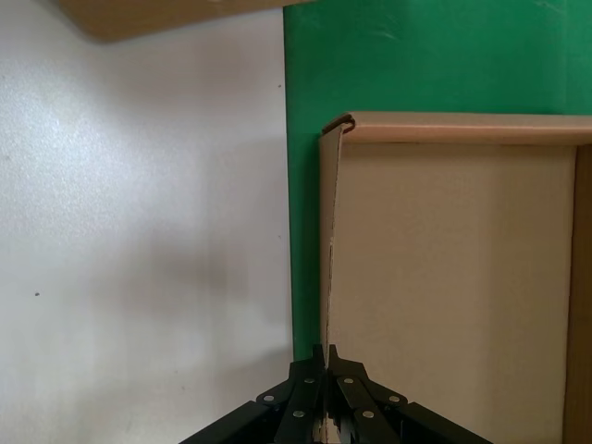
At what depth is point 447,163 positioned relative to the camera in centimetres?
22.3

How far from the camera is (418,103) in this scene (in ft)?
0.803

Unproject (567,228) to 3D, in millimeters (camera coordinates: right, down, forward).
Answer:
(186, 3, 247)

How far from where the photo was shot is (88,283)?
16.5 cm

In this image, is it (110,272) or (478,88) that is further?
(478,88)

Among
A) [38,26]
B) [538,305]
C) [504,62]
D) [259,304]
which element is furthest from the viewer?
[504,62]

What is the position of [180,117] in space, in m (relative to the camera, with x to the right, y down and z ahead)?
(-0.059, -0.053, 0.181)

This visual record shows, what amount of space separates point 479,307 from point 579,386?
3.78 inches

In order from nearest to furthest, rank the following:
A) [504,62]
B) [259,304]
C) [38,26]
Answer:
[38,26] < [259,304] < [504,62]

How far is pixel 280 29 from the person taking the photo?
0.203 m

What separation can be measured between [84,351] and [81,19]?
15.0 centimetres

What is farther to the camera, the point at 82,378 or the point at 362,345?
the point at 362,345

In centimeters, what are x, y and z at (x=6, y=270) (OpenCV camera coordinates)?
(-12.3, 2.0, 15.1)

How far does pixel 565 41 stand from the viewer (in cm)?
30.8

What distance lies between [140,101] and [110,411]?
0.149 meters

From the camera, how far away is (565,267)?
0.248 meters

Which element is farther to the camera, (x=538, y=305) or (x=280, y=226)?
(x=538, y=305)

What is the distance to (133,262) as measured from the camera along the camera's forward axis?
0.174 m

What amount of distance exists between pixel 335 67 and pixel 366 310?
146 millimetres

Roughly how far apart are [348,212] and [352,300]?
0.169 feet

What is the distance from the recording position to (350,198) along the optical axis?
210 millimetres

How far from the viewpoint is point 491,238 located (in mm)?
234

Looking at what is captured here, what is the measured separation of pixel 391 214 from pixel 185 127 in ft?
0.410
